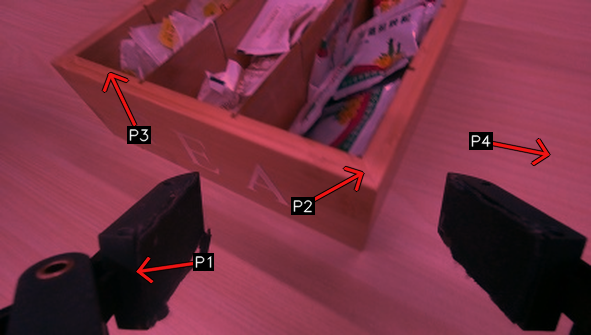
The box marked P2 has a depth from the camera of 0.129 m.
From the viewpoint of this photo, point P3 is 0.187 m away.
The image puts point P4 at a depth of 0.212 m.
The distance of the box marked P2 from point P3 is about 0.165 m.
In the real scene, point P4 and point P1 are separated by 0.260 m, point to point.
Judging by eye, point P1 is 0.063 m from the camera.
